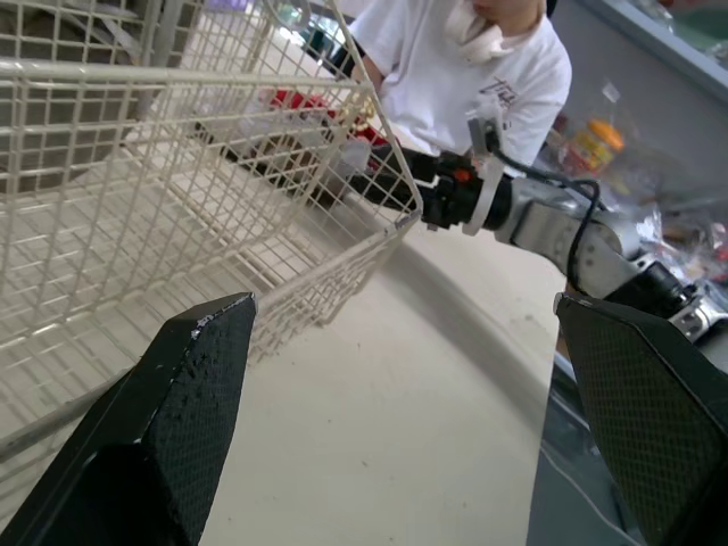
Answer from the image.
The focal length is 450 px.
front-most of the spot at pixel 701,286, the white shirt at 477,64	the spot at pixel 701,286
